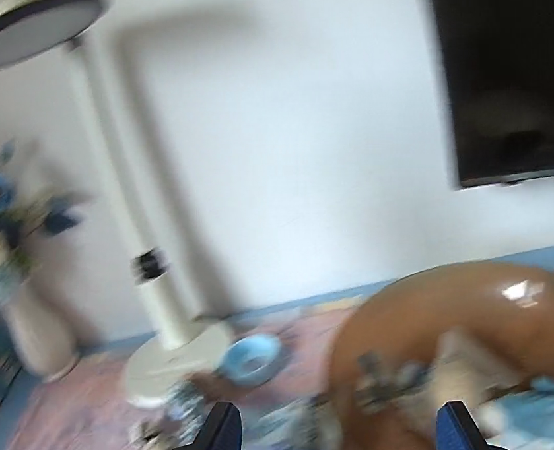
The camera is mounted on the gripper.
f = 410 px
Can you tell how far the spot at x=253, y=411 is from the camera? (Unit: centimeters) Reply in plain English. Roughly 35.6 cm from the viewpoint.
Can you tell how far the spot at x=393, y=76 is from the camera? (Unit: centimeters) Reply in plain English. Roughly 42.6 cm from the viewpoint.
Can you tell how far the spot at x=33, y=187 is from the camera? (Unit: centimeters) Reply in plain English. Roughly 50.9 cm from the viewpoint.
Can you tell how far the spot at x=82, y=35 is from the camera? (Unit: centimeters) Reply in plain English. Roughly 38.7 cm from the viewpoint.
